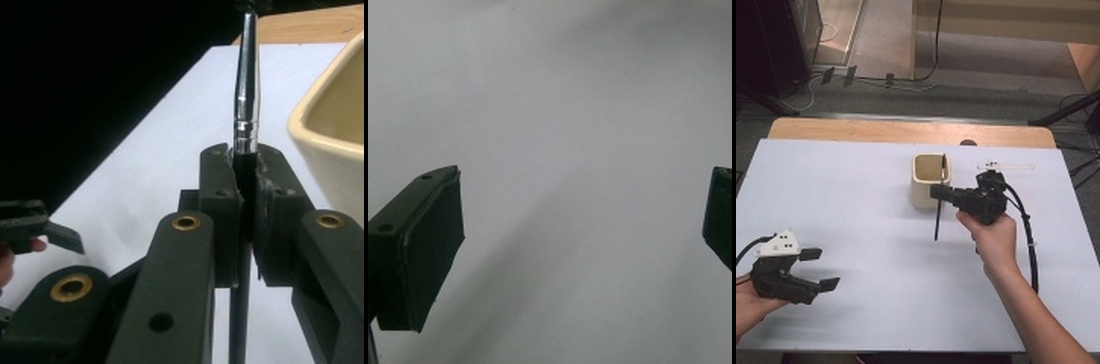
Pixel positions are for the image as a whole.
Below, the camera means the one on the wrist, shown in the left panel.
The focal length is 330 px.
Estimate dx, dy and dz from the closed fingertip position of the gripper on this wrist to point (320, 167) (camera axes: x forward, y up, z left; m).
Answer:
(0.037, 0.013, -0.044)

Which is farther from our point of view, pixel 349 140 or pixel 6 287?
pixel 6 287

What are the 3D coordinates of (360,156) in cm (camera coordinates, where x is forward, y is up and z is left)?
(11.8, 0.9, -6.7)

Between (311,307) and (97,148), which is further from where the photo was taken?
(97,148)

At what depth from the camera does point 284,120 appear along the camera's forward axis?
328 millimetres

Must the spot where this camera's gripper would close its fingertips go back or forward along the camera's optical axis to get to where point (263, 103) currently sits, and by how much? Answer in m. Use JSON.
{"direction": "forward", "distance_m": 0.259}

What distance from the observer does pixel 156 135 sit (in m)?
0.474

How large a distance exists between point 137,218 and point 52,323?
1.083 feet

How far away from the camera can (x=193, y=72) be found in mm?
539

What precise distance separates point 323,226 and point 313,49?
369 mm

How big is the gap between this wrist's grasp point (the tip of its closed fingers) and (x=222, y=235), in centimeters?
3.1

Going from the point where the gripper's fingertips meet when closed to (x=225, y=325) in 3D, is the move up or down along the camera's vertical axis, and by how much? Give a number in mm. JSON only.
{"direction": "down", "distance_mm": 96}

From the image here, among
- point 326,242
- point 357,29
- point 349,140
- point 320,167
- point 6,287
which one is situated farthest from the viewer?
point 6,287

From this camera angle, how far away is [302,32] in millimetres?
449

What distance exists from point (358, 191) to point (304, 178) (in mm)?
129

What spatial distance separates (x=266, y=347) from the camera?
0.671 feet

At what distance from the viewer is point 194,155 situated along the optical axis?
39.0cm

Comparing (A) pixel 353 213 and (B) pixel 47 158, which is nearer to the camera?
(A) pixel 353 213

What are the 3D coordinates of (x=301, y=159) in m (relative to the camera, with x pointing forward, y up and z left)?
(0.283, 0.019, -0.105)

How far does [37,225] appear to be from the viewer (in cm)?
32.3

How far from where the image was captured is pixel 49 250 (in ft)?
1.492

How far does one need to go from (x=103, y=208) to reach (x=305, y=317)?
390 millimetres

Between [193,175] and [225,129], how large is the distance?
0.067 m

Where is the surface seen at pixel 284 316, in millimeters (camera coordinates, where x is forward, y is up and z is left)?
(209, -88, -67)

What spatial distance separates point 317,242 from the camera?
0.214ft

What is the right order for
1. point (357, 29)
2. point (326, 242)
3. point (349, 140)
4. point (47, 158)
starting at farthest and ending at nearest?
1. point (47, 158)
2. point (357, 29)
3. point (349, 140)
4. point (326, 242)

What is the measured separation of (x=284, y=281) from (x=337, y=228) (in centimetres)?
2.3
